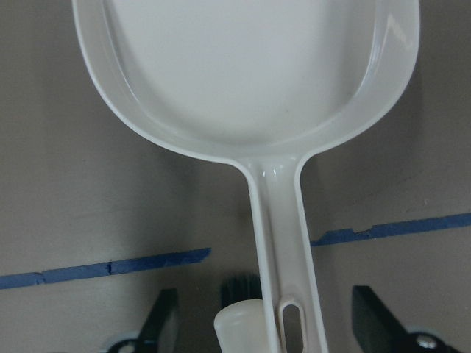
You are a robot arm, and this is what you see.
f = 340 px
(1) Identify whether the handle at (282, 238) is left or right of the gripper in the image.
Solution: right
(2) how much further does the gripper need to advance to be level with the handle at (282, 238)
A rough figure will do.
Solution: 4 cm.
